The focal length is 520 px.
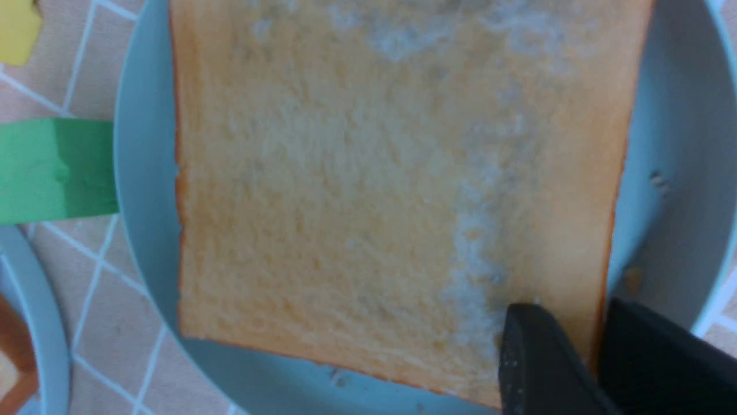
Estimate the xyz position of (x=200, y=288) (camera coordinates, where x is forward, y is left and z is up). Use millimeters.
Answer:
(135, 44, -19)

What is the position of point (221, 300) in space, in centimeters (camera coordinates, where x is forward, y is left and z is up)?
(13.3, 3.8, -2.2)

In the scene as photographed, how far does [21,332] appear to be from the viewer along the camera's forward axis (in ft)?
0.734

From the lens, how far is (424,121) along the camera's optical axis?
0.370 ft

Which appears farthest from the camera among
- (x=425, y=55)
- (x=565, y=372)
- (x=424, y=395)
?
(x=424, y=395)

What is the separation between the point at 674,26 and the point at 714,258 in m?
0.057

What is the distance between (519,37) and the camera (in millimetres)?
105

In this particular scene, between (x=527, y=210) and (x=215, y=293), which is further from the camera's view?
(x=215, y=293)

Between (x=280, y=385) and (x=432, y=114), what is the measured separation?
11.5 centimetres

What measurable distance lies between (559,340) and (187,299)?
0.301ft

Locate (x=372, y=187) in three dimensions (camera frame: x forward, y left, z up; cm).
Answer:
(11.8, 0.0, 0.6)

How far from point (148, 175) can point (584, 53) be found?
15.0 cm

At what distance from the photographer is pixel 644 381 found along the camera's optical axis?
0.097 metres

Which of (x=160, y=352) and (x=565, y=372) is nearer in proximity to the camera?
(x=565, y=372)

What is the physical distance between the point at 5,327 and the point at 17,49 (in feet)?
0.381

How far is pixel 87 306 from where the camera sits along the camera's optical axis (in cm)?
22.3

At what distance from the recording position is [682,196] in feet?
0.446

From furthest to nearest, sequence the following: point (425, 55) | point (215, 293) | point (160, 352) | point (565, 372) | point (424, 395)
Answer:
point (160, 352)
point (424, 395)
point (215, 293)
point (425, 55)
point (565, 372)

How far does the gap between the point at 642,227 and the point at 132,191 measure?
16.4cm

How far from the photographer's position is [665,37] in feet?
0.434

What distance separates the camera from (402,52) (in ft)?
0.368

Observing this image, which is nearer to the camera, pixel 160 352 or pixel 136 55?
pixel 136 55

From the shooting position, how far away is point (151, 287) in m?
0.180
